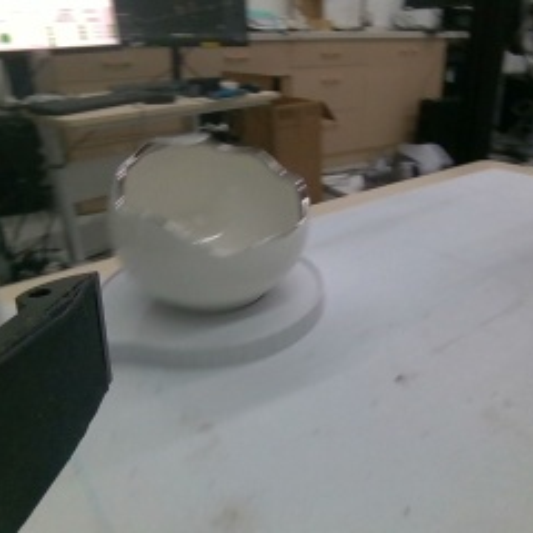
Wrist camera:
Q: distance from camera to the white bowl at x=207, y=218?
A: 37.1 cm
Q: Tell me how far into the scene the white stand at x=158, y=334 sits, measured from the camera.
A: 30.7 cm
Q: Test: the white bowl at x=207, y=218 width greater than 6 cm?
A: yep
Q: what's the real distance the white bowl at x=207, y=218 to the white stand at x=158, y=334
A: 10.4 cm
